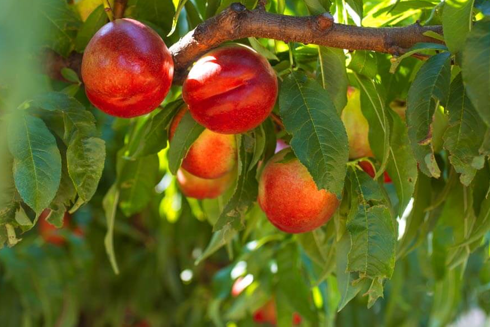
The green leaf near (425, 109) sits 0.83 meters from the camera.
